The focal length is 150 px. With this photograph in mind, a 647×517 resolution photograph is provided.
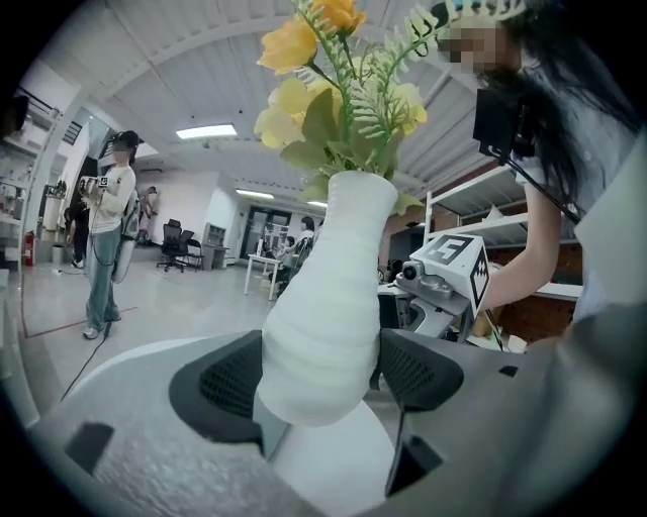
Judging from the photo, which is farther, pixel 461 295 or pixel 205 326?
pixel 205 326

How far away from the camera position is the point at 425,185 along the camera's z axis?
8.575 feet

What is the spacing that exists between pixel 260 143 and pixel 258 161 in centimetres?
71.7

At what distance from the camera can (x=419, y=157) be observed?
6.770ft

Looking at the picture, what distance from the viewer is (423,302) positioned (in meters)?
0.149

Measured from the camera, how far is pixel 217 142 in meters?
2.317

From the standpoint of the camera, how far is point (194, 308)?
1.578 metres

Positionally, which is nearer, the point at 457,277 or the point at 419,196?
the point at 457,277

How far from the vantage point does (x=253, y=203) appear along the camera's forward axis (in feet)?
15.983

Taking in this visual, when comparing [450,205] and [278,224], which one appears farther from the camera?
[278,224]

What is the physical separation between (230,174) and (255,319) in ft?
13.895

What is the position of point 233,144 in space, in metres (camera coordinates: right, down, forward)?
(-1.802, -2.245, 2.384)

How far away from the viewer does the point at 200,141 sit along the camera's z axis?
217.8 centimetres

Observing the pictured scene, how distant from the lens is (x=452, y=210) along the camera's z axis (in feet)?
5.135

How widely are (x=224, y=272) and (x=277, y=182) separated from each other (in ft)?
9.840

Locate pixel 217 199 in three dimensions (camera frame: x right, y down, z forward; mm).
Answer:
(-3068, -1678, 3785)

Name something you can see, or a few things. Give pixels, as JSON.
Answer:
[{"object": "white ribbed vase", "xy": [326, 313]}]

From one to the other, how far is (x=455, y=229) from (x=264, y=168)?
4.008m
